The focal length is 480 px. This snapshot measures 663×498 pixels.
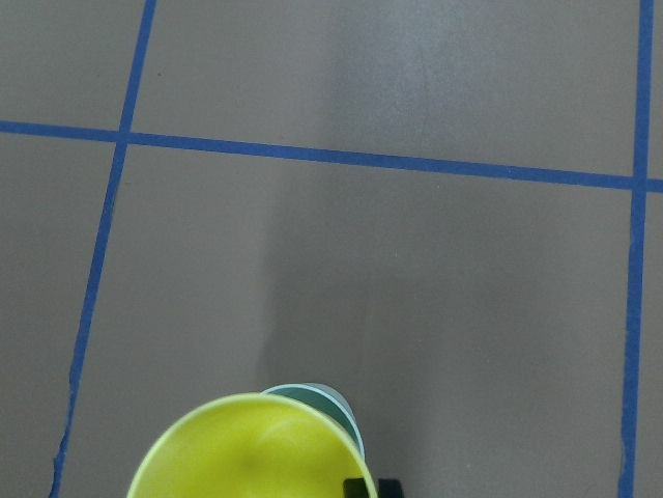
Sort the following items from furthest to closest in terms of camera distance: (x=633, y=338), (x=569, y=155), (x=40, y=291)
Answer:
(x=40, y=291) → (x=569, y=155) → (x=633, y=338)

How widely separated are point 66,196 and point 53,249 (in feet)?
0.145

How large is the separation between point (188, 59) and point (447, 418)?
1.139ft

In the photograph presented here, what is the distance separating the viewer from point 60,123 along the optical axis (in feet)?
1.311

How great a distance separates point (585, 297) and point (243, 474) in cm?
26.4

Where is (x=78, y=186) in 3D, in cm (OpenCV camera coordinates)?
(-20.7, -5.0, 39.0)

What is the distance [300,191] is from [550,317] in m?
0.206

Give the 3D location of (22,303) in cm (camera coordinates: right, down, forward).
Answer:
(-24.7, 4.5, 38.0)

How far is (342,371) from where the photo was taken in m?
0.350

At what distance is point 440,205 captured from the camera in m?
0.360

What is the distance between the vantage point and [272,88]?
385 mm

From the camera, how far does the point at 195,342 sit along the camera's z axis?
36.3 centimetres

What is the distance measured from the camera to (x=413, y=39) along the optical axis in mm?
379

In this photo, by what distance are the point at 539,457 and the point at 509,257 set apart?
0.457 feet

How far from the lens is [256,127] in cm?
38.2

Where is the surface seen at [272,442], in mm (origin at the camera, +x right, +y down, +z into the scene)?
(-27, 88, 216)

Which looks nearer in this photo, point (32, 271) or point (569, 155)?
point (569, 155)

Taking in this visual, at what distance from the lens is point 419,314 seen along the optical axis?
350mm

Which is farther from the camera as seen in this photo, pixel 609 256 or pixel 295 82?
pixel 295 82

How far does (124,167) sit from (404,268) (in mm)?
239

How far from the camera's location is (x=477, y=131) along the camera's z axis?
1.198 ft

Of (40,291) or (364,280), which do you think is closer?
(364,280)

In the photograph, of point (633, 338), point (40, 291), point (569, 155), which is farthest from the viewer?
point (40, 291)
